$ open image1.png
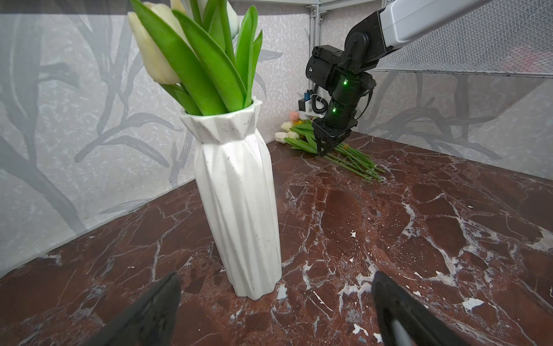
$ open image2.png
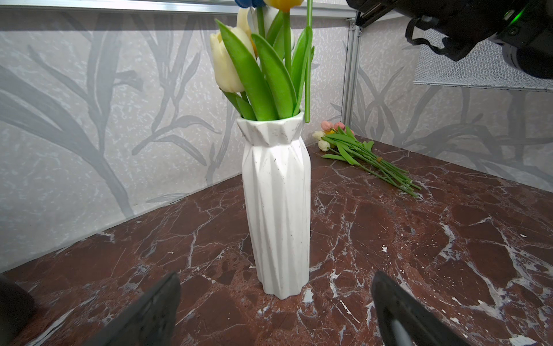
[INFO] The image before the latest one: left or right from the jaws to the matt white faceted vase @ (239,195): left
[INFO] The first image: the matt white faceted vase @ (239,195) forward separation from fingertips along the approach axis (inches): 3.4
